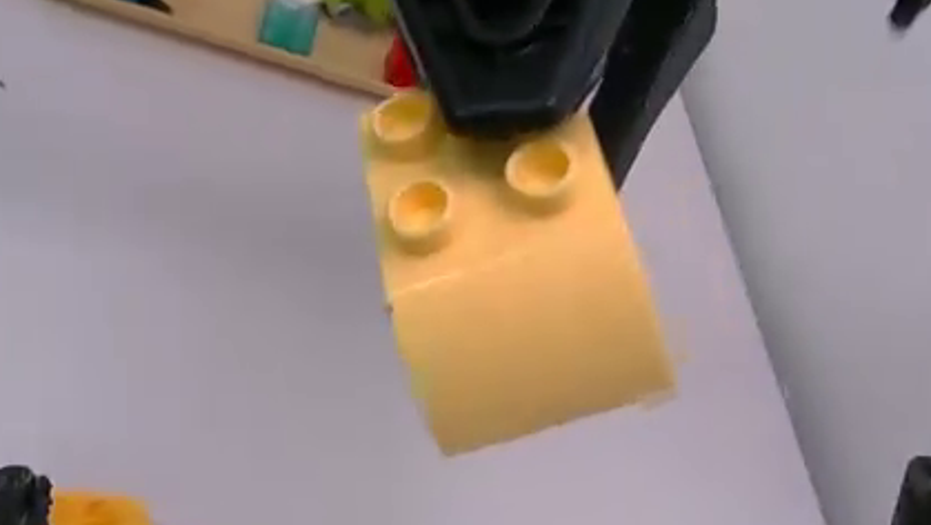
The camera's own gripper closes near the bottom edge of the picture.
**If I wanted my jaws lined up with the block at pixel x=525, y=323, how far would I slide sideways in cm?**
0.6 to the right

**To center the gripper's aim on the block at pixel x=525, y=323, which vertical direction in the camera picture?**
up

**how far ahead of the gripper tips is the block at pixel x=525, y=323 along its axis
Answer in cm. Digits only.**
1.8

